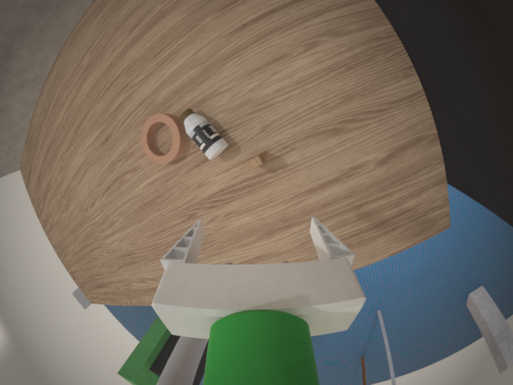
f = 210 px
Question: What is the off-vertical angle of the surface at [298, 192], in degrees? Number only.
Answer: 90

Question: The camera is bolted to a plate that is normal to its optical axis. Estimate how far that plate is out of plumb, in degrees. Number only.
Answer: 67

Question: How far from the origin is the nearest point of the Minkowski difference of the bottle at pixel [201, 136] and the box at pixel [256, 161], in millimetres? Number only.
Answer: 50

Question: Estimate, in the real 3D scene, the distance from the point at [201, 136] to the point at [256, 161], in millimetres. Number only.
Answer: 112

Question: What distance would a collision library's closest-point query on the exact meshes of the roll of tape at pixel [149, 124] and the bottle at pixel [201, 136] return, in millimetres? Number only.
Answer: 16

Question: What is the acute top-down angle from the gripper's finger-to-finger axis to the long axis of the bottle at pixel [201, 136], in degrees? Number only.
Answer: 49

